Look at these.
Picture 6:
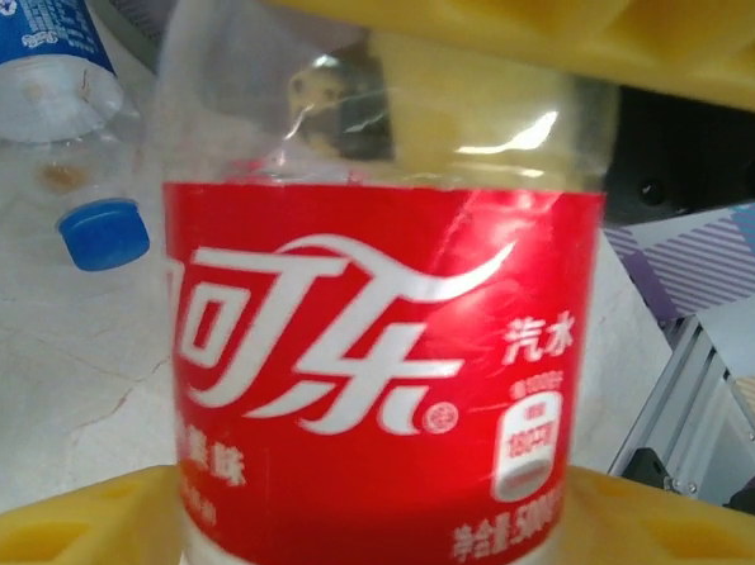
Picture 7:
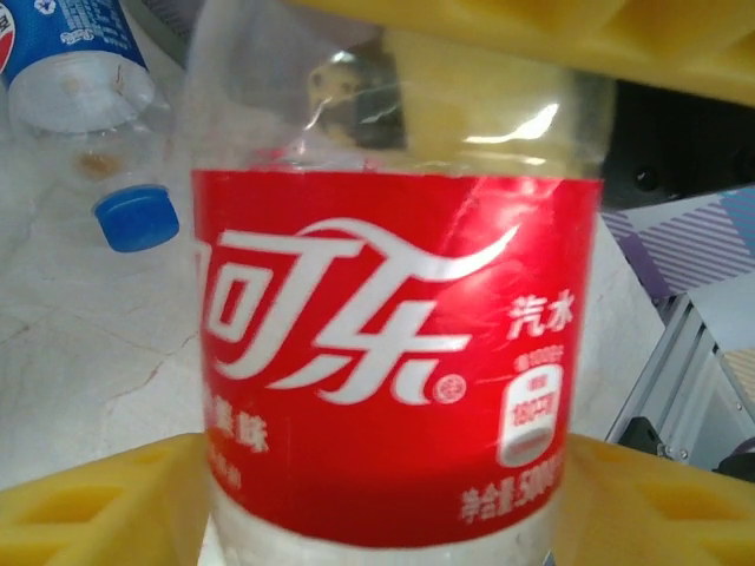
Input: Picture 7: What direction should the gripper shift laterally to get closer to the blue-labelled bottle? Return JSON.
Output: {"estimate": "left"}
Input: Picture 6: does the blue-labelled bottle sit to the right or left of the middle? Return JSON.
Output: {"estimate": "left"}
